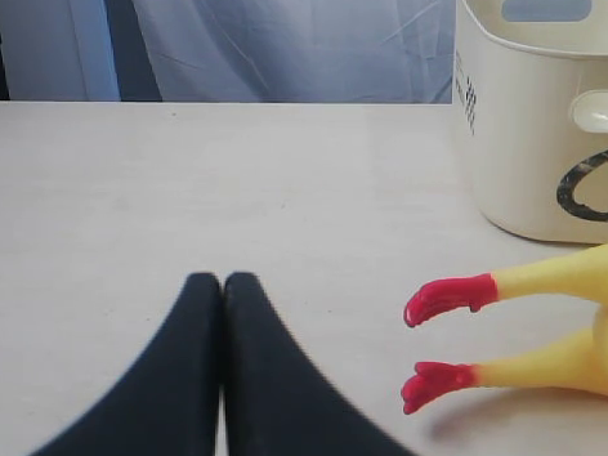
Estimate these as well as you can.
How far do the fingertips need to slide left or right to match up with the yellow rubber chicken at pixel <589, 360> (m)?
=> 0.182m right
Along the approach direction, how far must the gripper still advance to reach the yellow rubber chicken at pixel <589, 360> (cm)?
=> 15.9cm
